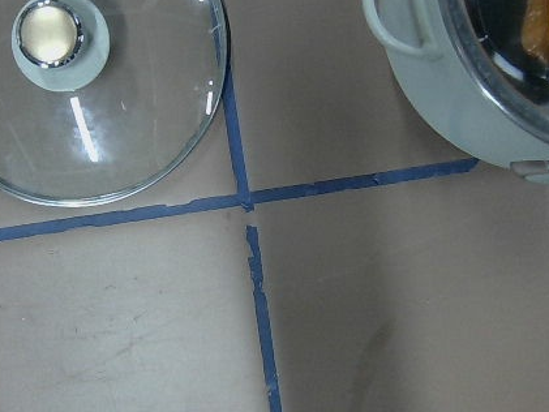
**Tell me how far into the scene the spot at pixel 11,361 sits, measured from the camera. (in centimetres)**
47.6 cm

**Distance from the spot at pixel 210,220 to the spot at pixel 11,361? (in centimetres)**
20.2 cm

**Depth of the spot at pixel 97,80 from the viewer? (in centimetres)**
46.5 cm

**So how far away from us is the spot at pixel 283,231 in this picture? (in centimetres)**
48.3 cm

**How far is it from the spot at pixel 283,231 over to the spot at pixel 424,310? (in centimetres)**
13.1 cm

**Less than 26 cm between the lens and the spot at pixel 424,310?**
no

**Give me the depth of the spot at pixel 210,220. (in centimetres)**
47.9 cm

